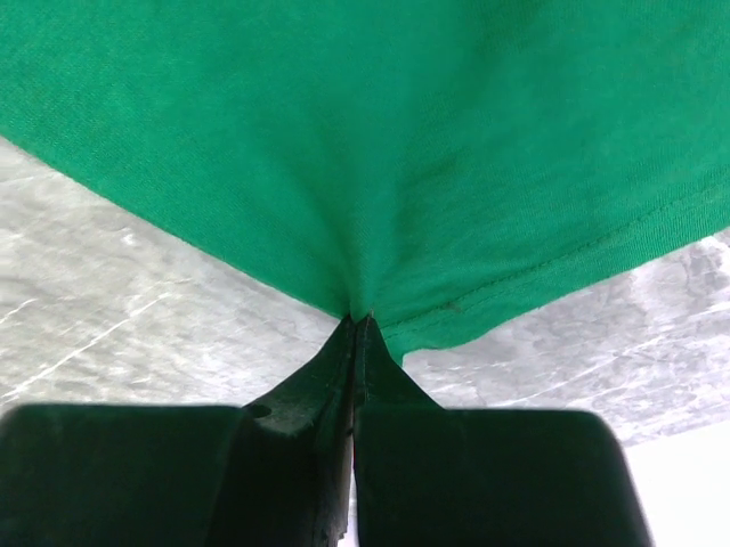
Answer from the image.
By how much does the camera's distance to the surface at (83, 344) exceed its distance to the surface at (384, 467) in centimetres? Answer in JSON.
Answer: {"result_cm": 11.1}
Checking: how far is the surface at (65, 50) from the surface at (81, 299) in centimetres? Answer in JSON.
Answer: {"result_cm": 7.1}
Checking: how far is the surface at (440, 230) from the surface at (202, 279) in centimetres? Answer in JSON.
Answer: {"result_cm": 6.9}
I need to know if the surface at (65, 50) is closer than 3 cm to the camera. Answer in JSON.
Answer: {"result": false}
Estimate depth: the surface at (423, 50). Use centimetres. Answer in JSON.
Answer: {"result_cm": 9.0}
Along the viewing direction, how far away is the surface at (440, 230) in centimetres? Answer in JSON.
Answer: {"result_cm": 12.7}
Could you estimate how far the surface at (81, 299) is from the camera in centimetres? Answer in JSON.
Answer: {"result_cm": 12.6}
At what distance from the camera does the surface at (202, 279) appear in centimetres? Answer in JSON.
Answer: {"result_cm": 12.6}
